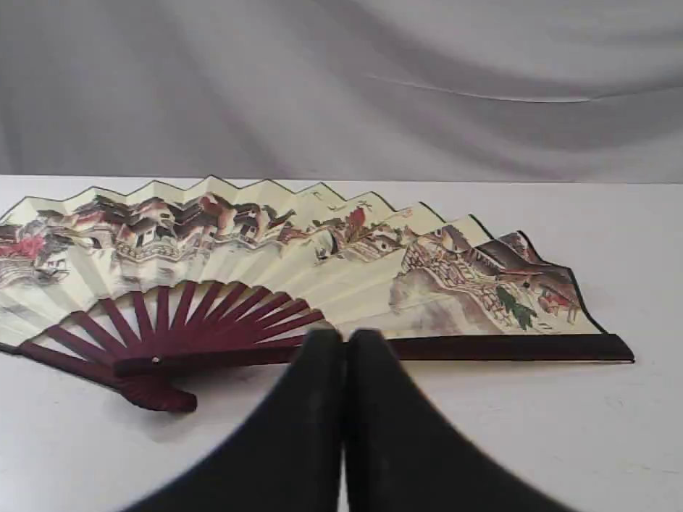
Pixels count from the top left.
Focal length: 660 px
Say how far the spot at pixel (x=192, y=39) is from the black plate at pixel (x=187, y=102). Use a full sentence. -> I can't answer that: there isn't a black plate in the photo.
At which pixel can you see the fan, and how far away, in millimetres? -> (x=221, y=263), 532 mm
Does the gap between the lens and the spot at pixel (x=263, y=61) exceed 3000 mm? Reply YES or NO. -> NO.
